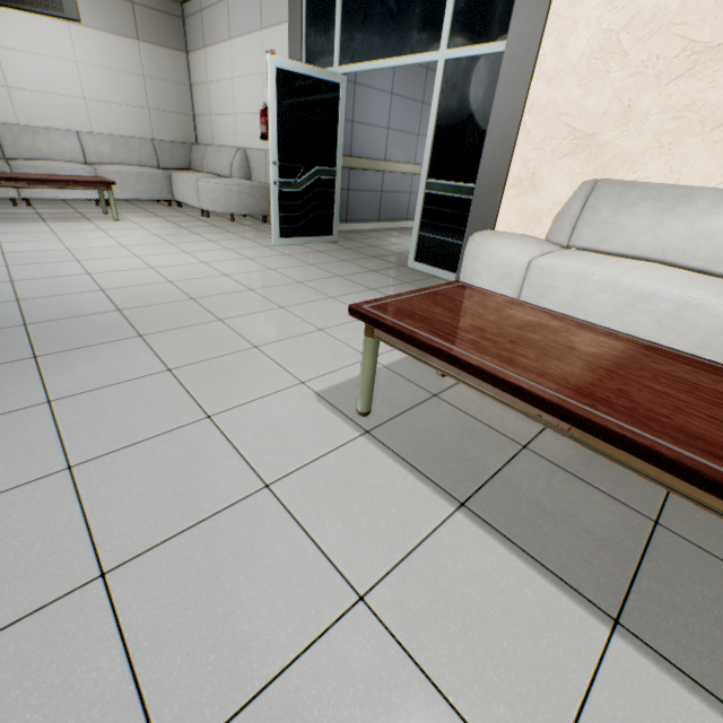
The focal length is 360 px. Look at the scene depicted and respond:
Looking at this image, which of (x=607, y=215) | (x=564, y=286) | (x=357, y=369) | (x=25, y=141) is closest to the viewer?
(x=357, y=369)

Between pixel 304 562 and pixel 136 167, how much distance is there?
784cm

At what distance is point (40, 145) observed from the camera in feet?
19.4

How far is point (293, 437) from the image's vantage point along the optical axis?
154cm

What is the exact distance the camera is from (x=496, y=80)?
318 centimetres

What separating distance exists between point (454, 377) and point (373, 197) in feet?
20.1

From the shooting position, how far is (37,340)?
6.77 ft

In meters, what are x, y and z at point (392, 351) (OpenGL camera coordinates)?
(0.20, 0.06, -2.34)

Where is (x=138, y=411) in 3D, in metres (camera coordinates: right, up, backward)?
(-0.98, -0.22, -1.60)

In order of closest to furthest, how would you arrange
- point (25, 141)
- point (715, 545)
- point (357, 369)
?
point (715, 545) < point (357, 369) < point (25, 141)

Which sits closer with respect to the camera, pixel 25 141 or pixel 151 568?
pixel 151 568

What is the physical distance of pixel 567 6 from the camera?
2.64 m

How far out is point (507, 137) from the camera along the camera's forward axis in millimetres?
3141

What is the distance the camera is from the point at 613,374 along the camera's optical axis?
114cm

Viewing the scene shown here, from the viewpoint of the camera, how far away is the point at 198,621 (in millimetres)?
909

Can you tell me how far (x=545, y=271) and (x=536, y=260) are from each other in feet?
0.34

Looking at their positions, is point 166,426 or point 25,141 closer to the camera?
point 166,426

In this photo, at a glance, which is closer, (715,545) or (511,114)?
(715,545)

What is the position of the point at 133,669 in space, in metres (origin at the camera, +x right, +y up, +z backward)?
(-0.51, -0.69, -0.82)

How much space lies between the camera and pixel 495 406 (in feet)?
6.20

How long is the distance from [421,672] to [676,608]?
31.1 inches

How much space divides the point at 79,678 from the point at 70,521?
1.54 ft

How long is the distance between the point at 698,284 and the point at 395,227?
5824 mm
